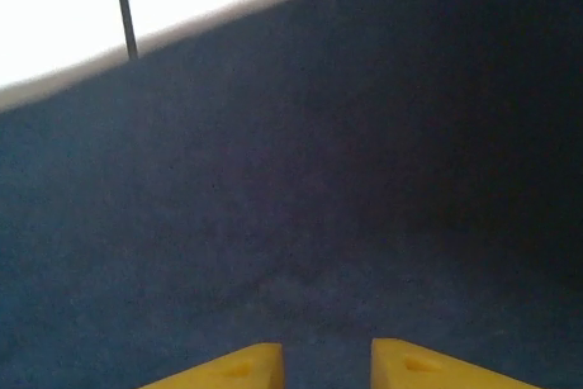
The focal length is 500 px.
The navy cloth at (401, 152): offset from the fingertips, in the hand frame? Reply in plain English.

Approximately 20 mm right, 22 mm up and 49 mm forward.

